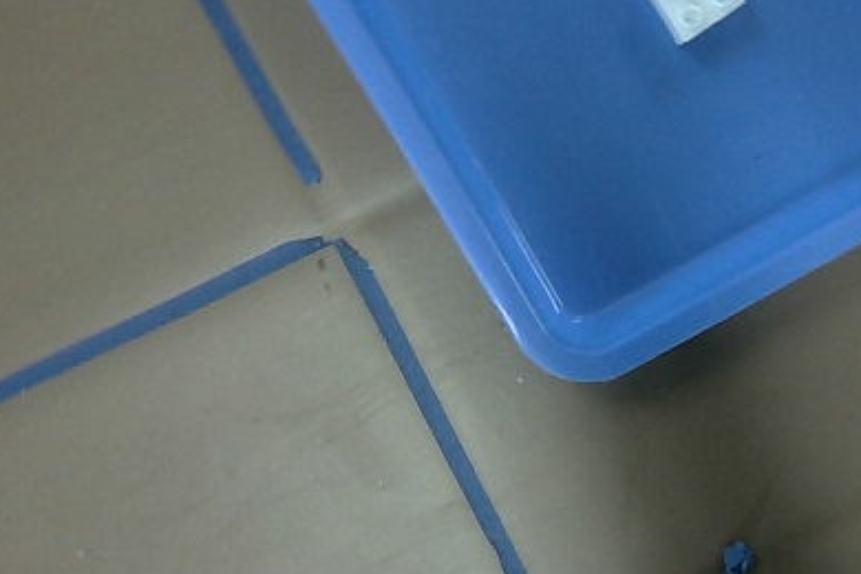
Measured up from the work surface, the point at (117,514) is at 0.0 centimetres.
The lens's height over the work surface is 48.8 centimetres.
